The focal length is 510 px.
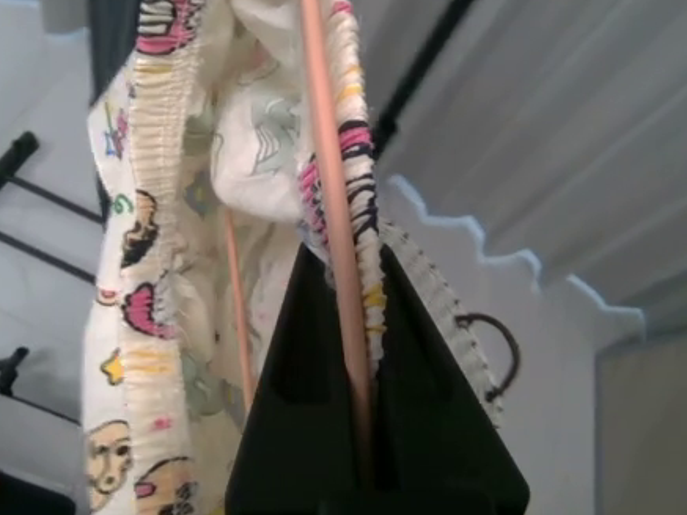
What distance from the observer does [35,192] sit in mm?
1153

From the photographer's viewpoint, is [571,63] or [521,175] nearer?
[571,63]

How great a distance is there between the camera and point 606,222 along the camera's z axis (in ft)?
4.387

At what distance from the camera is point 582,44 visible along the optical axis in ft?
3.327

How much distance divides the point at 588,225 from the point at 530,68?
49.0 cm

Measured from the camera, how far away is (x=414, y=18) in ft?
3.507

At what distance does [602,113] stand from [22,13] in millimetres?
1520

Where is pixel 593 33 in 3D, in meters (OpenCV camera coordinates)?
(0.466, -0.421, 0.990)

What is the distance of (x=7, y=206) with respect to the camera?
3.666 ft

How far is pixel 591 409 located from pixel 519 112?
86.2 cm

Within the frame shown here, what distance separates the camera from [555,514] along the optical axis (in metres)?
1.301

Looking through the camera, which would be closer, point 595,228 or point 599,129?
point 599,129

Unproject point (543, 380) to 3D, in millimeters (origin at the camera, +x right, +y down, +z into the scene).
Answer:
(549, 343, 1452)

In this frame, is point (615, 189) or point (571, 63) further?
point (615, 189)

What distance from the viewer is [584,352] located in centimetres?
154.2

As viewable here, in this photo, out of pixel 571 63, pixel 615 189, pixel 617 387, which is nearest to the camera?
pixel 571 63

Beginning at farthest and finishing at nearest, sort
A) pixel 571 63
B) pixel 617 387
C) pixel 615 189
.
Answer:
pixel 617 387, pixel 615 189, pixel 571 63

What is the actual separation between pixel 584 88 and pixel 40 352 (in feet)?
4.134

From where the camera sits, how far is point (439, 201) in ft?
4.823

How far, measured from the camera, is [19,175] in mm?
1163

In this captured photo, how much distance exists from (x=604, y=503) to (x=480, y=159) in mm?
924

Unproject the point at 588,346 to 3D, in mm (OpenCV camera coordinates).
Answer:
(718, 263, 1554)

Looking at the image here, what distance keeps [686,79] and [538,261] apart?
2.210 ft
